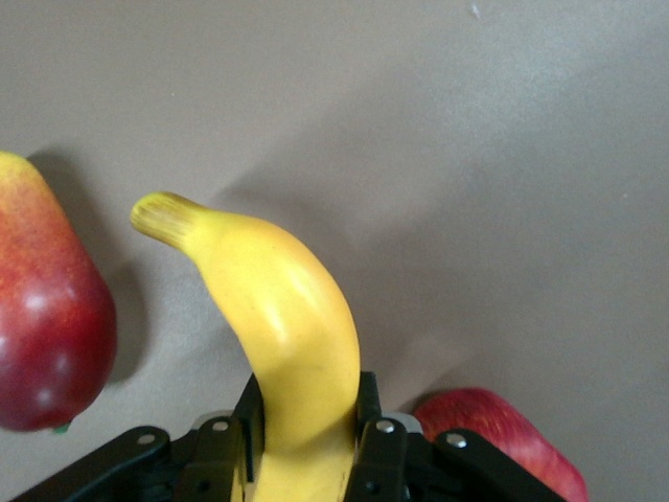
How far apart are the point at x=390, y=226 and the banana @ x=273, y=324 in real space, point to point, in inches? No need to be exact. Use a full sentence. distance from the point at x=390, y=226 to the banana @ x=273, y=324 is roughly 4in
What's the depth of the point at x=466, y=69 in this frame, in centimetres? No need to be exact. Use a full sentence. From where the picture was taken, the point at x=466, y=69 is about 20cm away.
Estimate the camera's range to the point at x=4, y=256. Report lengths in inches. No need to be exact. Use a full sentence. The z-distance from the camera to the point at x=4, y=256 is 6in.
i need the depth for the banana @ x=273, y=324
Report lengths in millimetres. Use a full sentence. The camera sees the banana @ x=273, y=324 at a depth of 129mm.
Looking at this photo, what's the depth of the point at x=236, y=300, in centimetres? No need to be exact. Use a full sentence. The point at x=236, y=300 sits 13cm from the camera.
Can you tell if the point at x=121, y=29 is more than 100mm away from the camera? Yes
